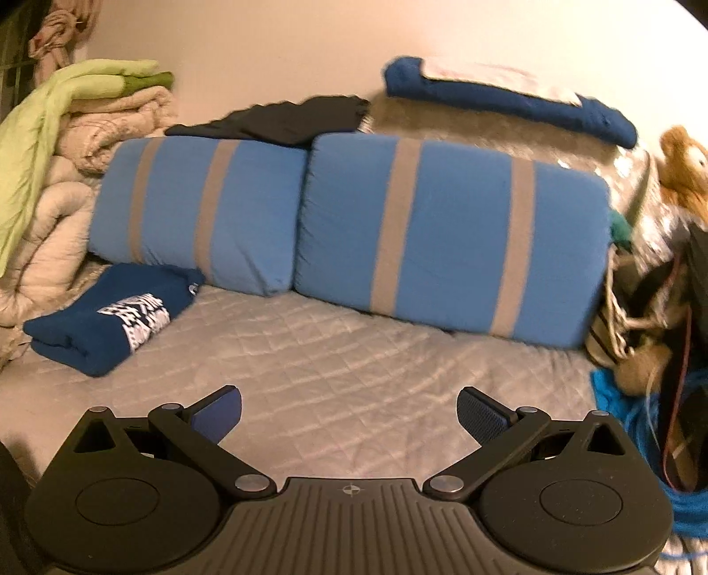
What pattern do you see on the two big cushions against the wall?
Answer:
They are blue with wide greyish-beige vertical stripes.
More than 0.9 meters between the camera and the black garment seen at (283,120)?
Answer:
No.
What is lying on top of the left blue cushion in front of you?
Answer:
A black piece of fabric is lying on top of the left blue cushion.
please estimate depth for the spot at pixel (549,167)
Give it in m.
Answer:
0.469
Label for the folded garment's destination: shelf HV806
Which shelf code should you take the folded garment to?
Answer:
Shelf HV806
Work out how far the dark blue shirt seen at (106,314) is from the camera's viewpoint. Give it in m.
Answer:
0.424
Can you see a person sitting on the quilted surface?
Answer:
No, nobody is sitting on the quilted surface.
